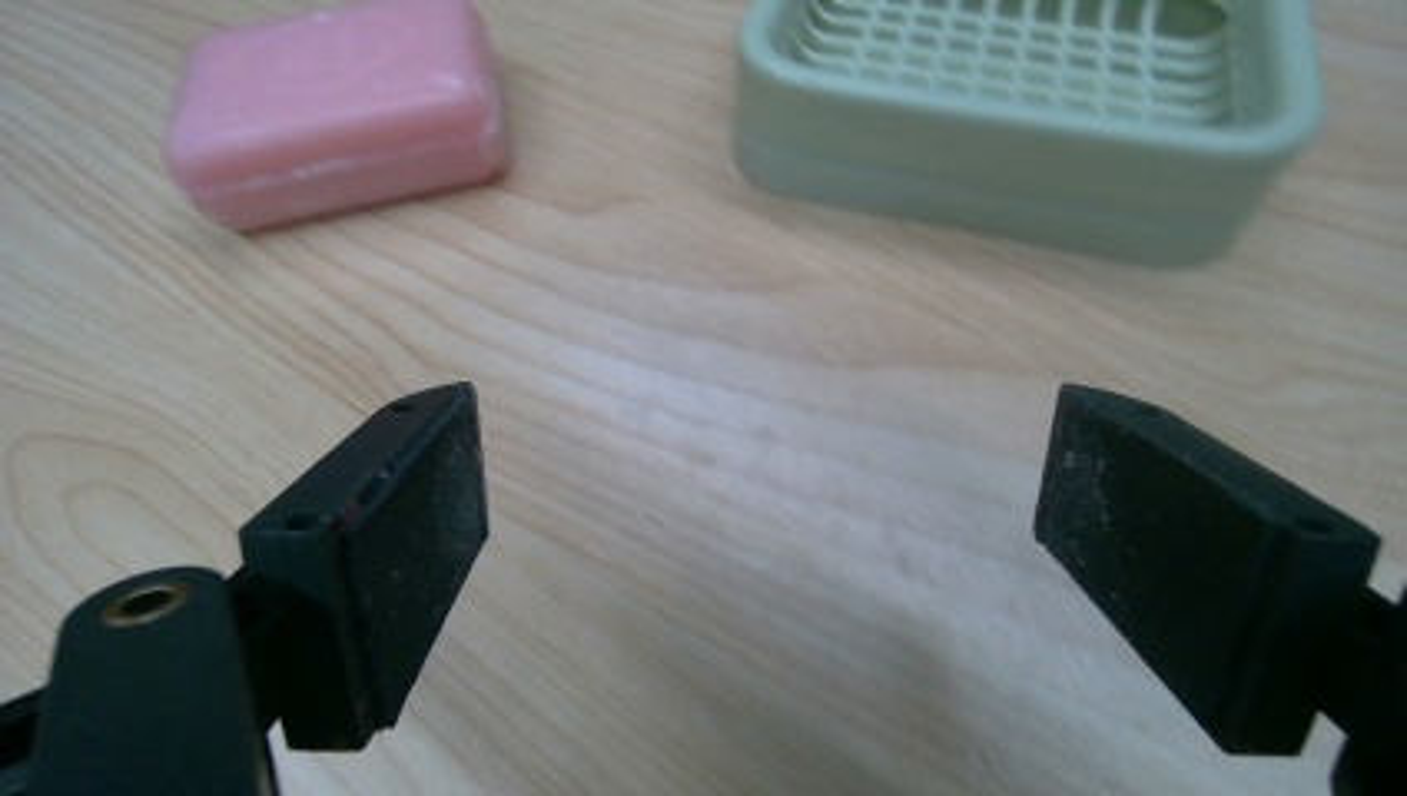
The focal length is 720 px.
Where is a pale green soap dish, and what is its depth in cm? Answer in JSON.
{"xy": [1086, 124], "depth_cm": 14.4}
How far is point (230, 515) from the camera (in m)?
0.146
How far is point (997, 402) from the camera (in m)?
0.149
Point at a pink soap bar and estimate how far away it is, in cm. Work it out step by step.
Position in the image: (340, 107)
Endpoints: (167, 145), (491, 77)
Apparent span = sqrt((491 - 167)**2 + (145 - 77)**2) = 331 px
Physical span ~ 7.5 cm
Distance = focal length * physical span / apparent span = 720 * 7.5 / 331 = 16.3 cm
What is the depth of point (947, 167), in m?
0.160
